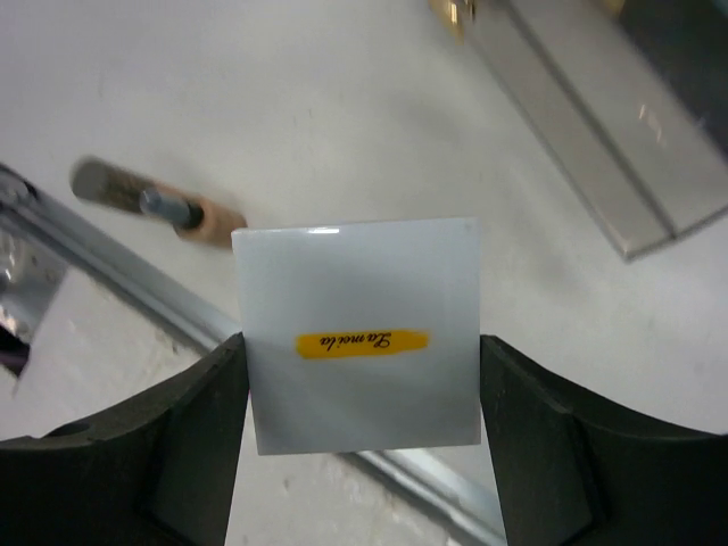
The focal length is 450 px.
the point at (579, 69) depth from viewpoint: 32.6 cm.
foreground pick, the point at (562, 367) vs the point at (634, 522): The point at (634, 522).
distance from camera to the point at (544, 374): 10.2 cm.
depth to the point at (528, 414): 9.6 cm.
the point at (106, 448) camera depth: 6.3 cm.
the point at (362, 191) depth value: 35.9 cm.
Distance (the point at (634, 522), the point at (544, 374)): 4.3 cm.
